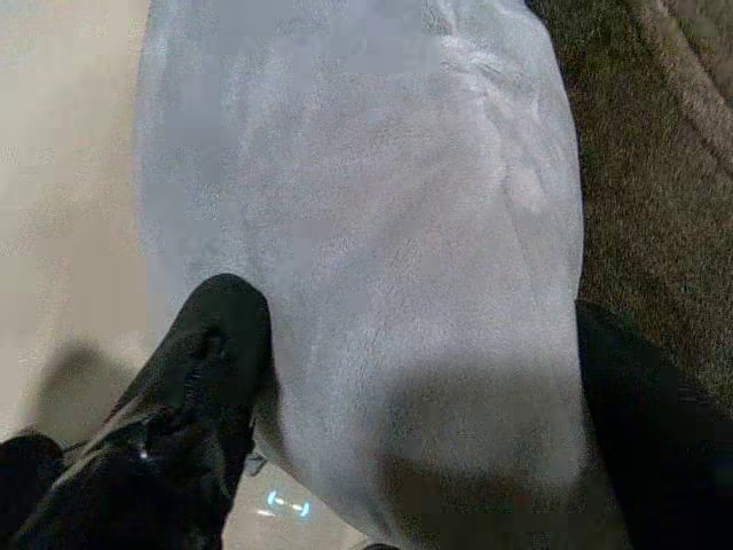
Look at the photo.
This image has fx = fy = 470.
Q1. How big is the depth gap between the surface at (174, 63) and the surface at (280, 238)?
(A) 0.5 inches
(B) 3.1 inches
(C) 0.9 inches
(D) 1.7 inches
A1. D

Q2. What's the 3D distance the surface at (486, 78) to the surface at (280, 238)?
(A) 1.2 inches
(B) 0.8 inches
(C) 1.9 inches
(D) 2.9 inches
A2. C

Q3. Depth estimate for the surface at (432, 276), please.
(A) 5.8 inches
(B) 2.8 inches
(C) 1.3 inches
(D) 0.6 inches
A3. B

